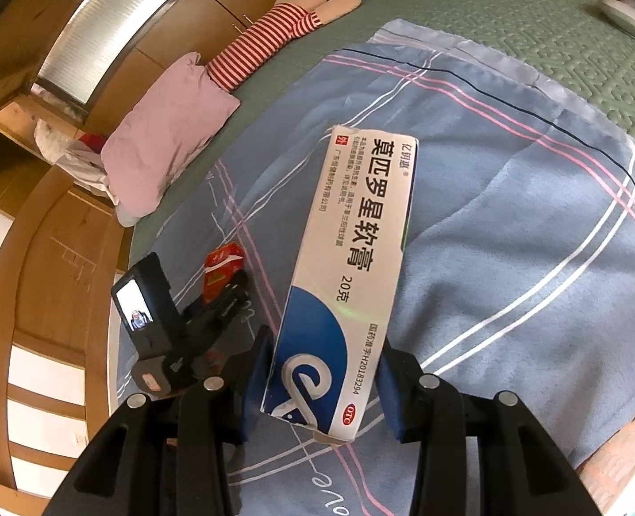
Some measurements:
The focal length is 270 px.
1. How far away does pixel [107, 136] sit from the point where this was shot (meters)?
0.938 meters.
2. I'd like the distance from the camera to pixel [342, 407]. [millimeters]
90 millimeters.
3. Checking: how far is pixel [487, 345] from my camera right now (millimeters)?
156 millimeters.
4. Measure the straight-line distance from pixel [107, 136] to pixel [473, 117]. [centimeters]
146.1 centimeters.
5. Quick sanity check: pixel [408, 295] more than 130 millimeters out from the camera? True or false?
True.
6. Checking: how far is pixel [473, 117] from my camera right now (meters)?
0.226 meters.
